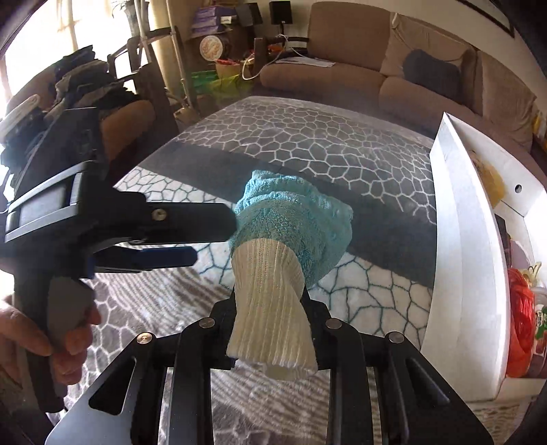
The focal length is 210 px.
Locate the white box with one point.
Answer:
[455,240]

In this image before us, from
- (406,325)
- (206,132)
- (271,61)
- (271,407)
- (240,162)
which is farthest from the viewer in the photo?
(271,61)

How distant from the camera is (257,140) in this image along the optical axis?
1.137 feet

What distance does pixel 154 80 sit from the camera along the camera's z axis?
62.1cm

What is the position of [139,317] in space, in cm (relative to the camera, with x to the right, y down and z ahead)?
(-13.0, 9.1, 17.0)

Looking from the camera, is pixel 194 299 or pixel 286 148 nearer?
pixel 194 299

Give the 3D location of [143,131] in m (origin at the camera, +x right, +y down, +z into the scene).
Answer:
(-0.513, -0.388, 0.684)

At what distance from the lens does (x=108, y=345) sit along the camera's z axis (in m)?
0.147

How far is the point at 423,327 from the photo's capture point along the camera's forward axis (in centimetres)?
14.2

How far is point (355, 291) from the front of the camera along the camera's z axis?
176 millimetres

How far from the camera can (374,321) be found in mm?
156

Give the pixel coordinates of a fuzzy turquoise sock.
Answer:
(291, 219)

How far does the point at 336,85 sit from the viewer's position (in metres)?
0.744

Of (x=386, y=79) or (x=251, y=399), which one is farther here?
(x=386, y=79)

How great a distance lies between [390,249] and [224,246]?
0.587 ft

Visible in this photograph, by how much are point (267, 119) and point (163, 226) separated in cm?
39.8

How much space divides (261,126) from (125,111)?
0.660 m

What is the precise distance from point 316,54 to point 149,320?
1.607 m

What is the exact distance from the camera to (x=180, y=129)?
3.215 ft
